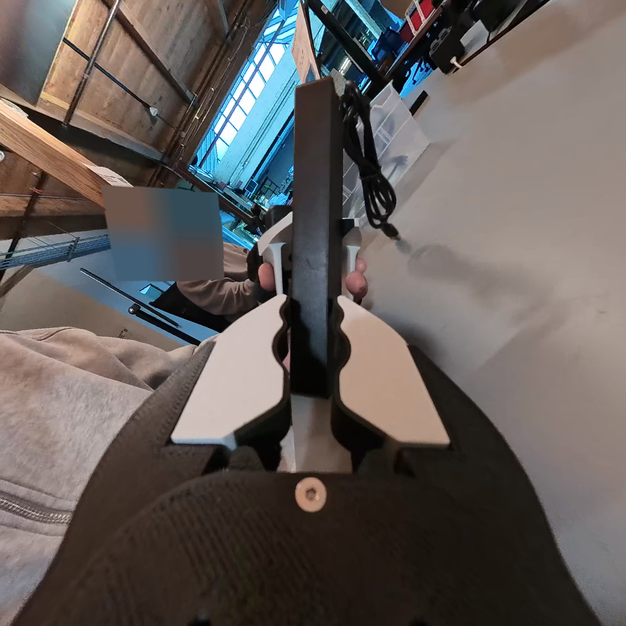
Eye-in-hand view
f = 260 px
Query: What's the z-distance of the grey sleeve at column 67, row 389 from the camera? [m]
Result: I'd say 0.263 m.
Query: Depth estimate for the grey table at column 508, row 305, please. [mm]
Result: Roughly 152 mm from the viewpoint.
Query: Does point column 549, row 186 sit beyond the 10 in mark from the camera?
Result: nope
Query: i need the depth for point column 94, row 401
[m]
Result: I'd estimate 0.266 m.
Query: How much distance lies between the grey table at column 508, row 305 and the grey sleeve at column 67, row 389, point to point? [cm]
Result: approx 38.3 cm
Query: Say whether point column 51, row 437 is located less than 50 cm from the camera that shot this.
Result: yep
